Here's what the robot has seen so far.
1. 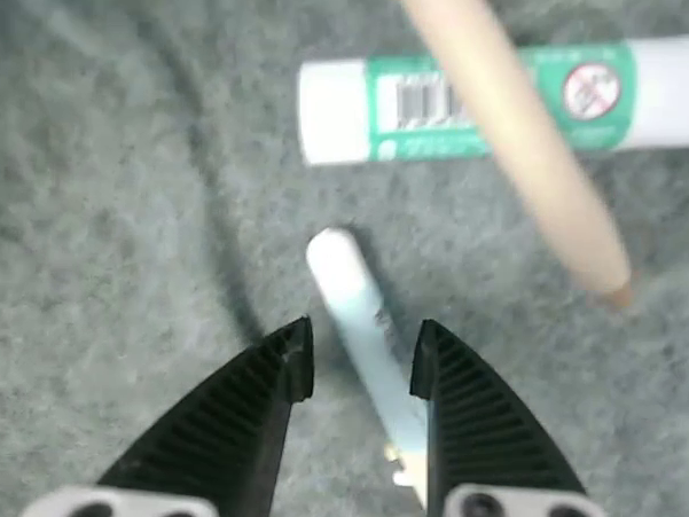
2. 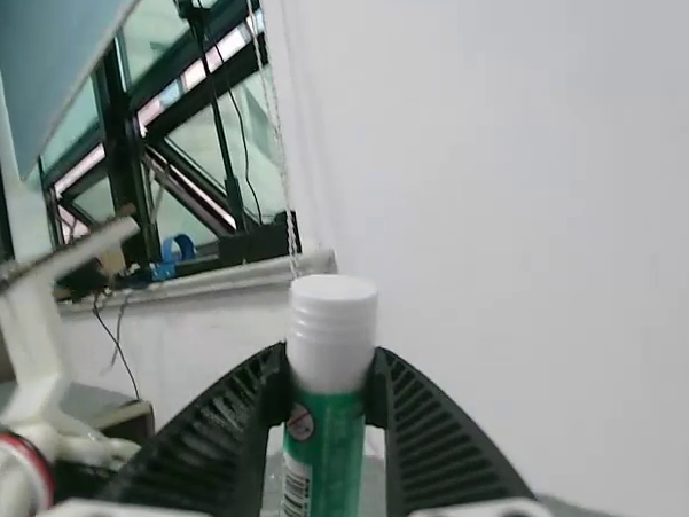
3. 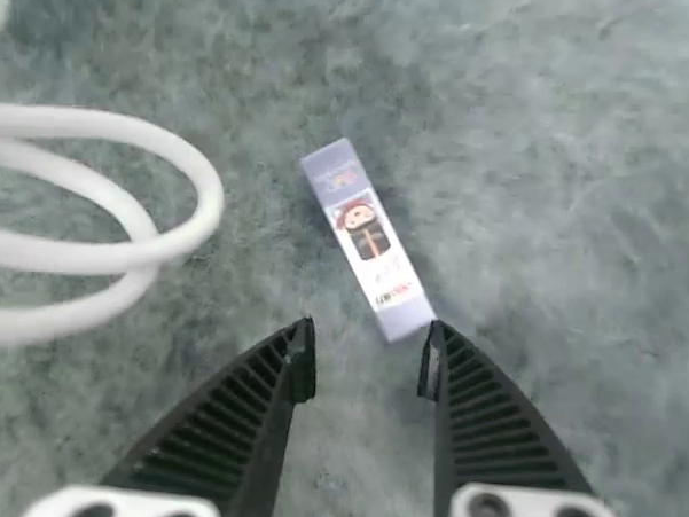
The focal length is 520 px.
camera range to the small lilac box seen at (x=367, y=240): 15.1 cm
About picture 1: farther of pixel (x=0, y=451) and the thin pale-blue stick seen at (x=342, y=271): pixel (x=0, y=451)
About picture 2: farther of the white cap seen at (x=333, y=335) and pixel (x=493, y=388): pixel (x=493, y=388)
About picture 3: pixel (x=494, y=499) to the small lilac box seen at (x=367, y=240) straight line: 8.8 cm
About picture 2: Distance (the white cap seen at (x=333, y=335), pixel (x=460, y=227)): 41.7 cm
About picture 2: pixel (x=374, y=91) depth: 56.4 cm
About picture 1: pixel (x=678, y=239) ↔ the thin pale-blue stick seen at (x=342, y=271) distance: 8.1 cm
